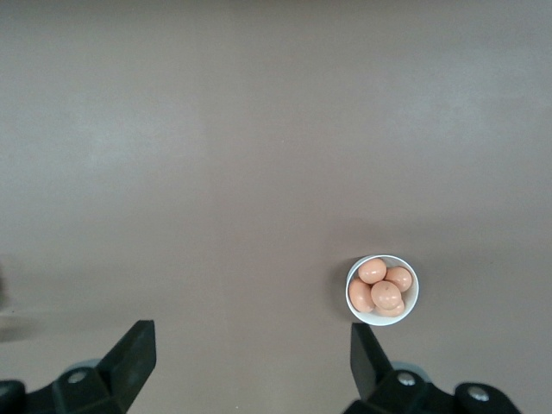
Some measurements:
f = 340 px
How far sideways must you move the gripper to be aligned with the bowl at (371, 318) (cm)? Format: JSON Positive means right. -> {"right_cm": 16.6}
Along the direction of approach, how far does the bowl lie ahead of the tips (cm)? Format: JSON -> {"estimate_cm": 35.9}
